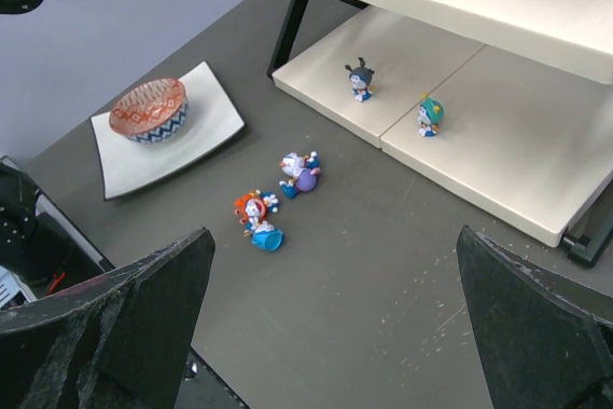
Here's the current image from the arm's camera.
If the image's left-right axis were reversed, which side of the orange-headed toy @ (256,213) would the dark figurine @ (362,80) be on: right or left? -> Left
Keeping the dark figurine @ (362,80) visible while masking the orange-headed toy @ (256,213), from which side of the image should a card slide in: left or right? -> Left
